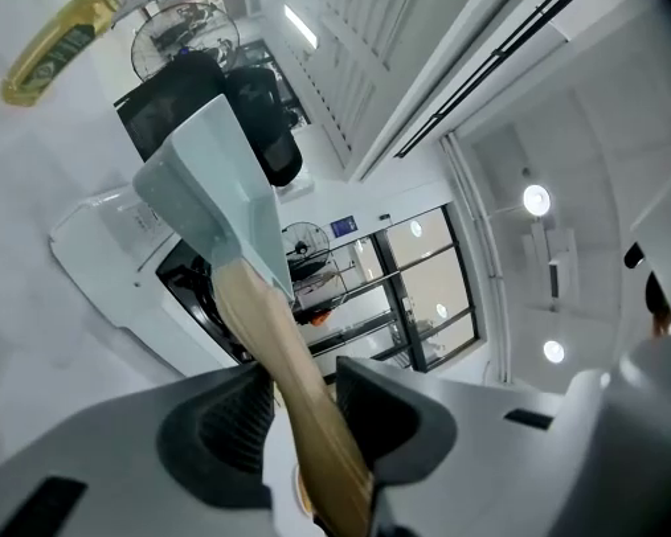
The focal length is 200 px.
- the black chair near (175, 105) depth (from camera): 0.30 meters
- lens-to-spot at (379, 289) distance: 4.13 meters
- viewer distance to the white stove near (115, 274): 0.12 meters
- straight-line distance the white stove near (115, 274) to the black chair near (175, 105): 0.46 meters
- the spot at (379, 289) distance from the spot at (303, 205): 2.23 meters
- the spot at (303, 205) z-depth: 3.41 meters
